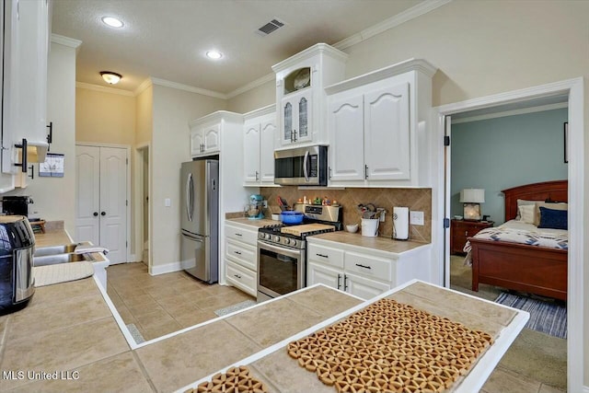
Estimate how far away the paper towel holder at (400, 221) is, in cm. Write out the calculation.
Endpoints: (401, 206), (400, 240)
True span ≈ 31.3 cm
Span in pixels = √((401 − 400)² + (240 − 206)²) = 34 px
Focal length ≈ 300 px
Depth = focal length × true span / span in pixels = 300 × 31.3 / 34 = 276.2 cm
